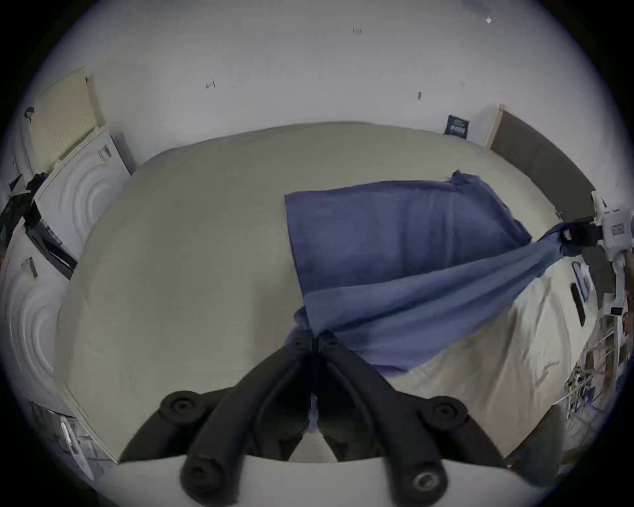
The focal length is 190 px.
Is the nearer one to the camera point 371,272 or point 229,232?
point 371,272

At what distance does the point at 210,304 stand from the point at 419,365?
288 millimetres

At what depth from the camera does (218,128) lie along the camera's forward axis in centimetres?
67.3

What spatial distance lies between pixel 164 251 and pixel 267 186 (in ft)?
0.839

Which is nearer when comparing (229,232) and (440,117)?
(229,232)

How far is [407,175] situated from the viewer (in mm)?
415

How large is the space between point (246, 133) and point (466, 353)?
0.936 m

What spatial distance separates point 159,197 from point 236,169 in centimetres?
24.9

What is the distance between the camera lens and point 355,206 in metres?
0.325

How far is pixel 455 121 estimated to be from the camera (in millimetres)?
683

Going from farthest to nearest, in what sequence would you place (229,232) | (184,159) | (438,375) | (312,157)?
(184,159) > (312,157) > (229,232) > (438,375)

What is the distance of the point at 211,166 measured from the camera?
1.540ft

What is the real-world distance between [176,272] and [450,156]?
878 mm

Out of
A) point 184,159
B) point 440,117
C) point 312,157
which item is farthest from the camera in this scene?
point 440,117

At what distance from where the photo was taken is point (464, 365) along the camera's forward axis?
171 millimetres

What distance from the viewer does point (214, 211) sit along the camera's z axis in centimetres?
34.2

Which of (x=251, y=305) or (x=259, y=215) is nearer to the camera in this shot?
(x=251, y=305)

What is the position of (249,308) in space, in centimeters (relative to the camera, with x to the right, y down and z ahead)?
(-8.9, 7.2, 23.0)

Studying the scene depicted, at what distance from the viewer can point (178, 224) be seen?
12.88 inches

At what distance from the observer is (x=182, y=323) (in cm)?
21.3

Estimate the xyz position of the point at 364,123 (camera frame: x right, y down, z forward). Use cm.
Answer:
(21.2, -59.3, 70.0)

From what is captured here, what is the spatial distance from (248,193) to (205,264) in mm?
180

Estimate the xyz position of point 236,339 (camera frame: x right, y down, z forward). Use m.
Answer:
(-0.102, 0.107, 0.207)
